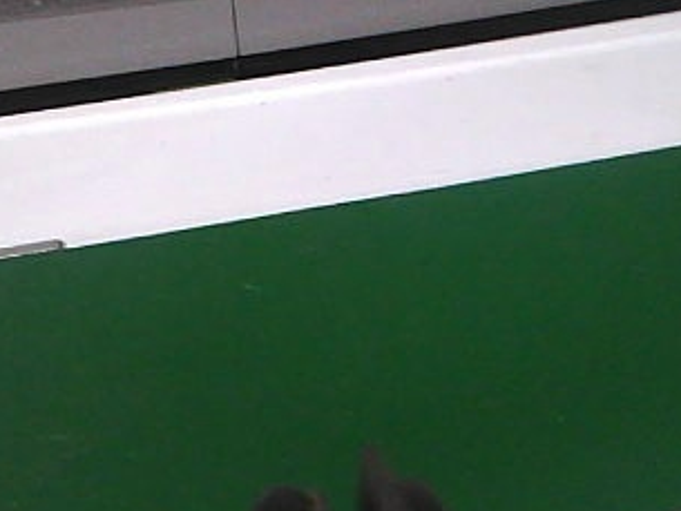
- How far into the scene is the green conveyor belt at [514, 331], counting from the camera? In inches, please.
- The depth of the green conveyor belt at [514, 331] is 14.4 inches.
- camera to the spot at pixel [443, 108] distance pls
In inches, please.
- Relative to the camera, the spot at pixel [443, 108] sits at a depth of 21.6 inches.
- How far from the camera would you say the spot at pixel [423, 230] is? In inches, please.
- The photo places the spot at pixel [423, 230] at a depth of 15.6 inches.
- Could you figure out which of the spot at pixel [483, 76] and the spot at pixel [59, 391] is farther away?
- In this photo, of the spot at pixel [483, 76] and the spot at pixel [59, 391], the more distant one is the spot at pixel [483, 76].
- What is the distance between the camera and the spot at pixel [331, 295]? In inches, please.
- The z-distance from the camera to the spot at pixel [331, 295] is 14.8 inches.
